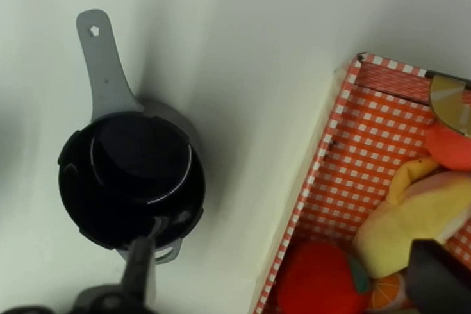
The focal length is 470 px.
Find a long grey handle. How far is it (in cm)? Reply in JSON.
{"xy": [114, 99], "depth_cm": 34.2}
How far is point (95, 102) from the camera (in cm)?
34.3
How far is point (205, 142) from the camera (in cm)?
43.1
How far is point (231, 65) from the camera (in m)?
0.404
